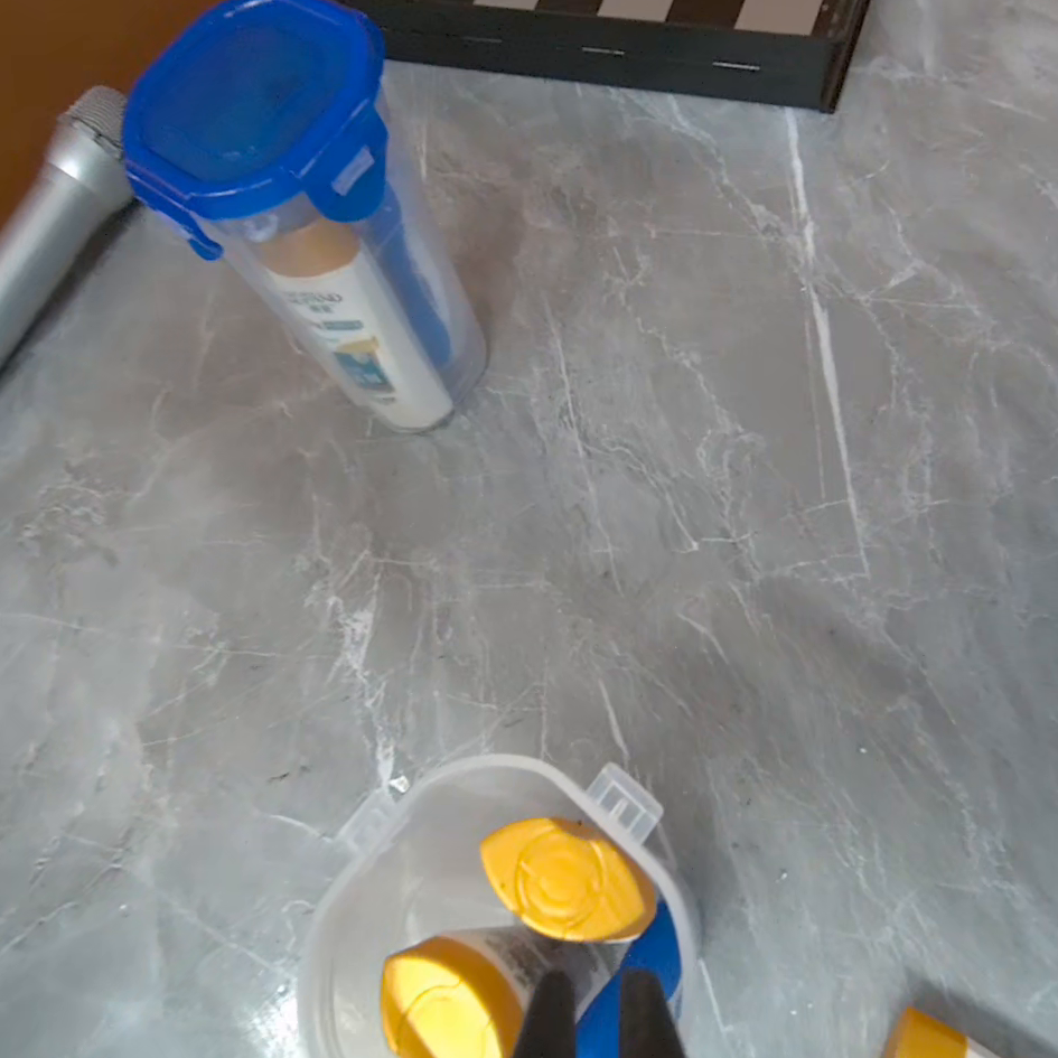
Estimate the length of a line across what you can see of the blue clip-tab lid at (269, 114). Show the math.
Actual span ≈ 8.4 cm
Opposite edges: (125, 151), (378, 87)
Span in the image = √((378 - 125)² + (151 - 87)²) = 261 px
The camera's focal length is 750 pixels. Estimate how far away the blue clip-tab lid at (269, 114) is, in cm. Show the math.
Depth = focal length × actual span / span in the image = 750 × 8.4 / 261 = 24.1 cm
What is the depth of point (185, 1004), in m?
0.296
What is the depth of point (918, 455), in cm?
31.4
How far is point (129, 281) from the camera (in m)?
0.431
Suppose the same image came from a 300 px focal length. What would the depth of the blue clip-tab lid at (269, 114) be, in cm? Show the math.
Depth = focal length × actual span / span in the image = 300 × 8.4 / 261 = 9.7 cm
